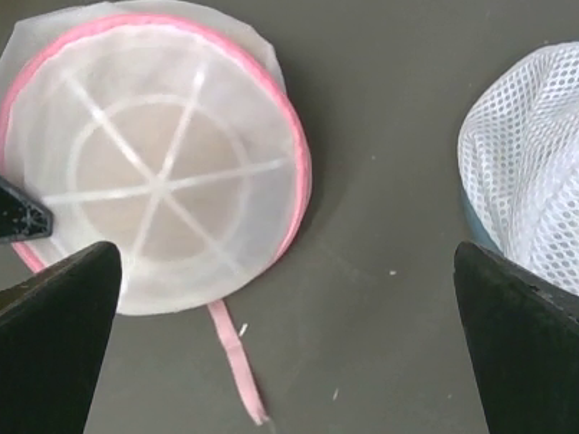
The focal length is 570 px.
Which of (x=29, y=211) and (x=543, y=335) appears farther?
(x=29, y=211)

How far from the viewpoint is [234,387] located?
1.050 ft

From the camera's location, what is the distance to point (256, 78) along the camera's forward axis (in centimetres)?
27.7

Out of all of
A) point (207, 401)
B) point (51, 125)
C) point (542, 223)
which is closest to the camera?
point (542, 223)

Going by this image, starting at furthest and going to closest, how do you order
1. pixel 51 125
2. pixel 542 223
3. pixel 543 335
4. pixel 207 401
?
pixel 207 401 → pixel 51 125 → pixel 542 223 → pixel 543 335

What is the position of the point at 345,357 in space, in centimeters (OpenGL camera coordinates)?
(3.0, -7.5, -31.0)

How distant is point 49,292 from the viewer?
0.108 metres

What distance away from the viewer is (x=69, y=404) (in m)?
0.120

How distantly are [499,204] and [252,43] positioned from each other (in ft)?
0.491

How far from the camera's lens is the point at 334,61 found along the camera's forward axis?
0.337 metres

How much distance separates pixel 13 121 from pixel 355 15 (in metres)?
0.202

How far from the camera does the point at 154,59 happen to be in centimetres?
27.1

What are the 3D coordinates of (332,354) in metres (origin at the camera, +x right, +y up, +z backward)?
(0.024, -0.074, -0.312)

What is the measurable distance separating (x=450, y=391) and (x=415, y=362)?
0.073 feet

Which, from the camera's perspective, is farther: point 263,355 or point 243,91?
point 263,355

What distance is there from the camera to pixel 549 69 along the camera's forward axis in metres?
0.256

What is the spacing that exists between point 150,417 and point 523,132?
0.252 metres

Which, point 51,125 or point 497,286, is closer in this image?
point 497,286

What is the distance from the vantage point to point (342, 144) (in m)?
0.328

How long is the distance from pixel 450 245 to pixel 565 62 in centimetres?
11.0

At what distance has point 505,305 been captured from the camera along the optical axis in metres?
0.116

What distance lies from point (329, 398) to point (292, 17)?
227 millimetres

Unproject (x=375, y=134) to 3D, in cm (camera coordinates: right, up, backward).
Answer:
(5.0, 4.8, -32.5)
